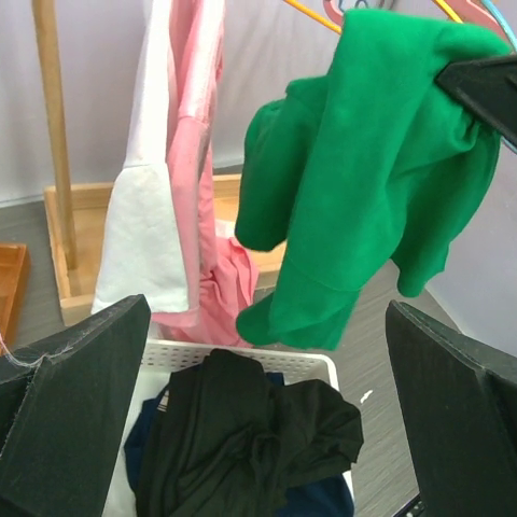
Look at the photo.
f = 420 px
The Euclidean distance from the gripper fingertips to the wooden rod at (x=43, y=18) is 0.359 m.
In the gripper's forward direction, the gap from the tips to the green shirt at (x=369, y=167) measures 0.114 m.
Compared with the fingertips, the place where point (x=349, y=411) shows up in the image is lower.
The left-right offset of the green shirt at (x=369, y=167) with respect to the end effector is 0.058 m right.
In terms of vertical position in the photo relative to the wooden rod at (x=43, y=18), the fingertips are further down.
